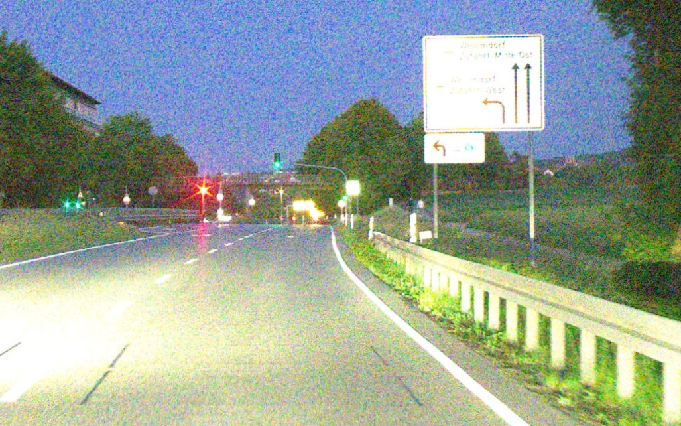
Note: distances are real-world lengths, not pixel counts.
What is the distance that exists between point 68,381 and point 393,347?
17.1ft

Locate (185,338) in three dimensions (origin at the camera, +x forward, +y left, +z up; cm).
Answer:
(2343, 160, -129)

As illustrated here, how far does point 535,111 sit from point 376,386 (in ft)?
100

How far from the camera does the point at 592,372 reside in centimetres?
2068

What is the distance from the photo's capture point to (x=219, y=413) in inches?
618

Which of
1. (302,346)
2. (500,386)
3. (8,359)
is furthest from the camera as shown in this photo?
(302,346)

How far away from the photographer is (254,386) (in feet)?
57.9

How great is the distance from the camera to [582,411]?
1631 cm

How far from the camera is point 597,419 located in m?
15.8

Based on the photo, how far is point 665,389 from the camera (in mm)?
17979

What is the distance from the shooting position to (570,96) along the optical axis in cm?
4786

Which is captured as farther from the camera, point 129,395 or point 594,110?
point 594,110

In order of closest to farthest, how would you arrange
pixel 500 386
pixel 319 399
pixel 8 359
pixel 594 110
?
1. pixel 319 399
2. pixel 500 386
3. pixel 8 359
4. pixel 594 110

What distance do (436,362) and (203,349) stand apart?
2.47 m

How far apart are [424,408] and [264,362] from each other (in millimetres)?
3998

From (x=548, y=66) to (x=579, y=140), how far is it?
1.67 m

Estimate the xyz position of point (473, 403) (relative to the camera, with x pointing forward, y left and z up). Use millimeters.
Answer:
(16644, -969, -1377)

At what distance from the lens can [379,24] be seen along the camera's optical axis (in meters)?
48.1

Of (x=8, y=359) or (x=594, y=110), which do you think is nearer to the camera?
(x=8, y=359)

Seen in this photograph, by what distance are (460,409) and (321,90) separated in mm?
32161

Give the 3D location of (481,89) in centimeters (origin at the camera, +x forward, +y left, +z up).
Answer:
(4796, -297, 256)

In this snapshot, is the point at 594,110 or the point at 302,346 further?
the point at 594,110

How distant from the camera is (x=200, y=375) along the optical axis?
740 inches
